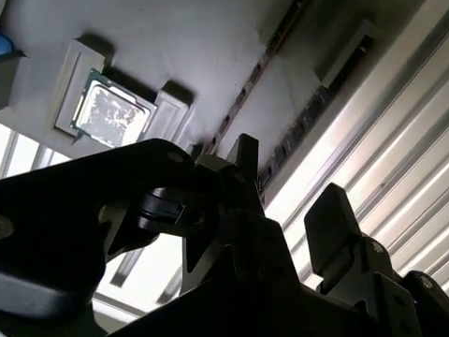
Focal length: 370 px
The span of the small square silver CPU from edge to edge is four centimetres.
